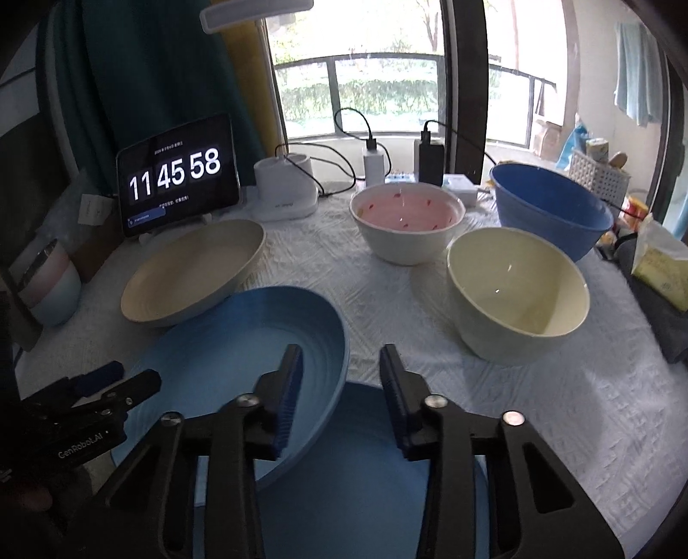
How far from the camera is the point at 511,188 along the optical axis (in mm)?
274

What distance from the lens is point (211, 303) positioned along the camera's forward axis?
0.676ft

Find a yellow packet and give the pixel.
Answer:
(662, 262)

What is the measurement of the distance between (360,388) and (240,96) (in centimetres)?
43.8

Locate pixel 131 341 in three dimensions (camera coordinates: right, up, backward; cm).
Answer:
(-23.0, -6.7, -22.0)

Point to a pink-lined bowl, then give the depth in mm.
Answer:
(408, 223), 311 mm

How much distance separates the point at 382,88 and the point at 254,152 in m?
1.578

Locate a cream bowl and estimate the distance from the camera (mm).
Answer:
(516, 288), 204 mm

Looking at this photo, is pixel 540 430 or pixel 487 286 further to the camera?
pixel 487 286

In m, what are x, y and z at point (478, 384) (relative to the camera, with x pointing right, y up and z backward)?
(0.103, -0.077, -0.167)

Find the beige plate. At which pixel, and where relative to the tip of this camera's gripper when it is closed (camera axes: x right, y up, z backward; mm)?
(188, 271), offset (-195, 50, -172)

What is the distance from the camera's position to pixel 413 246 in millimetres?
230

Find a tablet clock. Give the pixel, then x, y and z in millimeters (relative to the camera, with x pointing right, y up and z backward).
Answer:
(176,176), at (-280, 180, -365)

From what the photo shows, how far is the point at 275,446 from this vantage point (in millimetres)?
65

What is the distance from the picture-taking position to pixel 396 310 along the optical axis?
0.230 meters

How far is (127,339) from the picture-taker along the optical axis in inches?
8.77

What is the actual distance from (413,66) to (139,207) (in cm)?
182.1

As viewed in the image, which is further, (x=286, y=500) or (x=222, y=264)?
(x=222, y=264)

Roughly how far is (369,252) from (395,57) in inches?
70.24

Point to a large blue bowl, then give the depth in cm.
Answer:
[550,206], 26.6 cm

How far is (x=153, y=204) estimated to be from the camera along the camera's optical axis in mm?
367

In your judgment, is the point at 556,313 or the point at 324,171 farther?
the point at 324,171

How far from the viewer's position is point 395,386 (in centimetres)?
8.7
